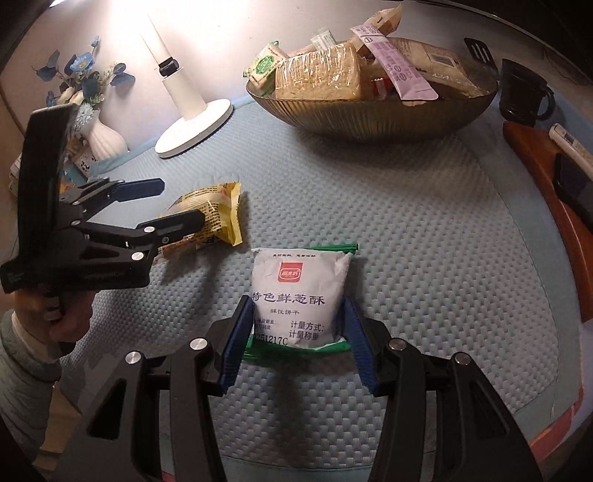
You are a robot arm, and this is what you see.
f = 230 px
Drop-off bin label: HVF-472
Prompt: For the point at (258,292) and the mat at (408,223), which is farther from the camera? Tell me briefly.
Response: It would be the mat at (408,223).

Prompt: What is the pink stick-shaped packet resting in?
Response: The pink stick-shaped packet is in the bowl with other packaged items.

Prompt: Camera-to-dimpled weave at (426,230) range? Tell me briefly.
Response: 13.9cm or so.

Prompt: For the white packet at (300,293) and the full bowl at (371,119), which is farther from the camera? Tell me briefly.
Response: I think the full bowl.

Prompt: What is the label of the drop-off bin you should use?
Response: The drop-off bin label is HVF-472.

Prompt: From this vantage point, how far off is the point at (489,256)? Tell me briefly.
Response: Maybe 11.5cm.

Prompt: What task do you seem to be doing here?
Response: I seem to be picking up wrapped snacks from the table with a gripper.

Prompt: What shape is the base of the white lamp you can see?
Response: The base of the white lamp is round and flat.

